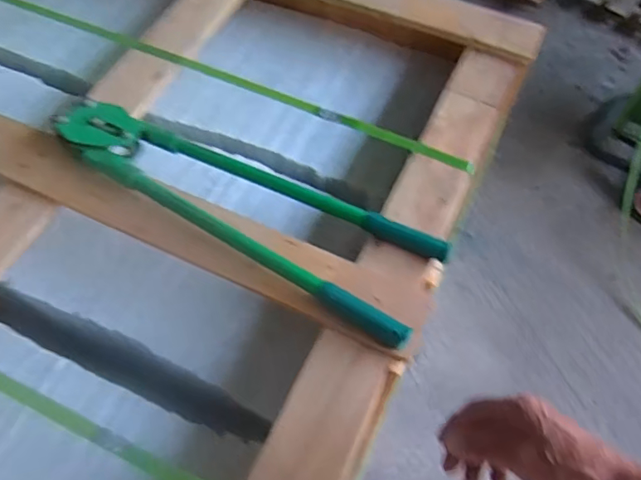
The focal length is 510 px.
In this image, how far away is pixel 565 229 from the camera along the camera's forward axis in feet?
5.07

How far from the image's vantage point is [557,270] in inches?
59.42

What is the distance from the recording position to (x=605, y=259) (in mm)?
1508

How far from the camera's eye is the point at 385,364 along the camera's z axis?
0.55 metres

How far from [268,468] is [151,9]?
0.86 meters

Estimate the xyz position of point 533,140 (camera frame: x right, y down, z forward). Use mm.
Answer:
(713, -333, 1715)

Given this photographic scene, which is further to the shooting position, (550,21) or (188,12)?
(550,21)

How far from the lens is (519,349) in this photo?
4.586ft

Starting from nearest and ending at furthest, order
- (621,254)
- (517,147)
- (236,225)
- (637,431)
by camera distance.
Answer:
1. (236,225)
2. (637,431)
3. (621,254)
4. (517,147)

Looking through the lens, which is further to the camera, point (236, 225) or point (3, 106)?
point (3, 106)

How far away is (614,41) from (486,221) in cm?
116.6

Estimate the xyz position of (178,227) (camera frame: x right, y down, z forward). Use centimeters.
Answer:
(-16.9, -1.5, 61.3)

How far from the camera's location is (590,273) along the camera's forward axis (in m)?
1.50

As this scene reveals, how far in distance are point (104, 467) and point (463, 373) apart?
1029 millimetres

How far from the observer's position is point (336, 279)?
58.3cm

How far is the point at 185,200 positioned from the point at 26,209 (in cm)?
20.3

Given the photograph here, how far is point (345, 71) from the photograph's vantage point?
87.4 centimetres

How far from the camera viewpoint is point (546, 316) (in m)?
1.44

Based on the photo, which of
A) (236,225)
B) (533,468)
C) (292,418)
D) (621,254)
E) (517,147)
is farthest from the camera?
(517,147)

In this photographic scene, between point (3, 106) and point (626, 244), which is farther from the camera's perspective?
point (626, 244)

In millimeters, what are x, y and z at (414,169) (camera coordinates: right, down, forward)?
(123, -93, 675)

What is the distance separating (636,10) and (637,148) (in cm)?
111.7

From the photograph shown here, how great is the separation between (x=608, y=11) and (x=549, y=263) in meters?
1.30
